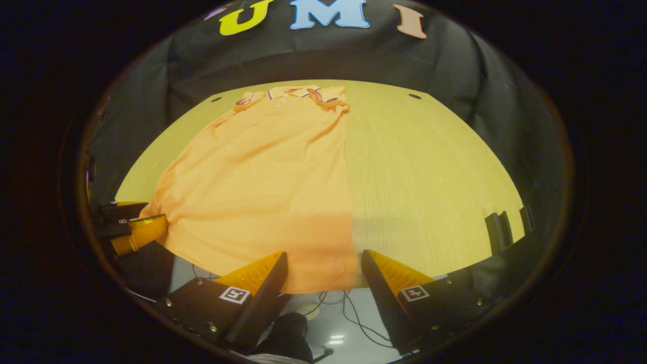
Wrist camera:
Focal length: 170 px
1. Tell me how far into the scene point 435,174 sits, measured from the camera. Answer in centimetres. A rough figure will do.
About 21 centimetres from the camera.
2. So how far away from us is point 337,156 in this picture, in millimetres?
It's roughly 232 millimetres from the lens.
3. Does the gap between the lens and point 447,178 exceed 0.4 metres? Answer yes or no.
No.
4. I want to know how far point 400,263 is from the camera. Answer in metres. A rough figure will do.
Maybe 0.11 metres.
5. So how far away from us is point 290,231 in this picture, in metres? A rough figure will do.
That's 0.16 metres.
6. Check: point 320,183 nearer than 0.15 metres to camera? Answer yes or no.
No.
